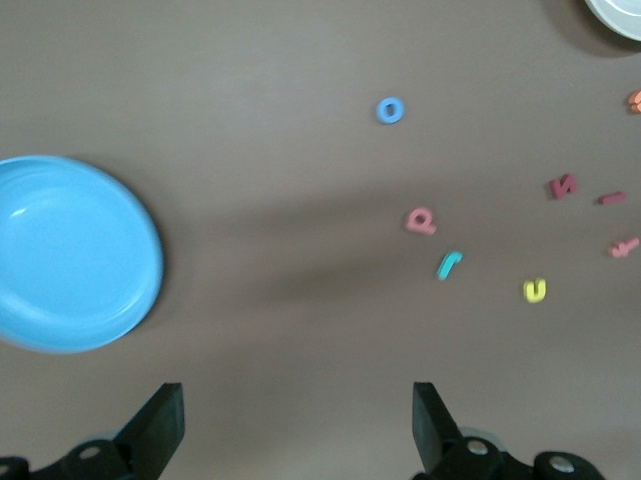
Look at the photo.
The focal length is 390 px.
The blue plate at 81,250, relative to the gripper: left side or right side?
Left.
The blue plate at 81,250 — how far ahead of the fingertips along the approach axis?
23.0 cm.
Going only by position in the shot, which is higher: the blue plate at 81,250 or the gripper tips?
The blue plate at 81,250.
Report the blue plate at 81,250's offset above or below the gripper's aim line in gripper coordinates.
Up: 3.6 cm.
